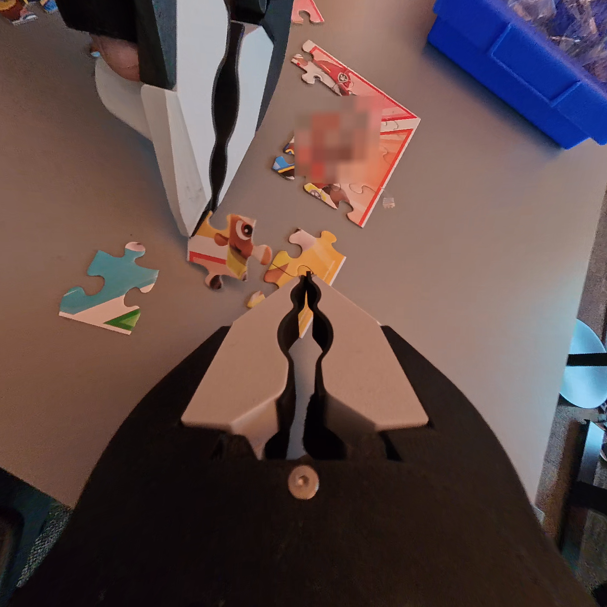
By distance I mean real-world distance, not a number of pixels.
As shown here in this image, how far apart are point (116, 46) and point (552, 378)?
12.42 inches

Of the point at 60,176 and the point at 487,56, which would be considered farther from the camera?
the point at 487,56

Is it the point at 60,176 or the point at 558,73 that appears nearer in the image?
the point at 60,176

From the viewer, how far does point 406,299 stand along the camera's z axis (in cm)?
18.4

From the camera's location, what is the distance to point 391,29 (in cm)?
25.0

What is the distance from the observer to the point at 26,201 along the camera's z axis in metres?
0.14

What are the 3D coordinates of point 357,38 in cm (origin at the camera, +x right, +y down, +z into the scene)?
(5.0, -24.2, 23.5)

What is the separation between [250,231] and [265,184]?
6.2cm

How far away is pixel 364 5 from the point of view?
249 mm

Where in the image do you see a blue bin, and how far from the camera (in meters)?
[520,69], 0.228 meters

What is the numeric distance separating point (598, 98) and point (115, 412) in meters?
0.42

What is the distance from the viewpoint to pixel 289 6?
128 millimetres

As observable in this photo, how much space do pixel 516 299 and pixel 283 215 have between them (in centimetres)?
19.6

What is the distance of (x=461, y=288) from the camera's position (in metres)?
0.20

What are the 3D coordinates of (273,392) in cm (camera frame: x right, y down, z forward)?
(-0.8, 2.4, 7.1)

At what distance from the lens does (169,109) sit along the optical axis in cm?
9.8

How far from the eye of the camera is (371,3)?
25.2cm
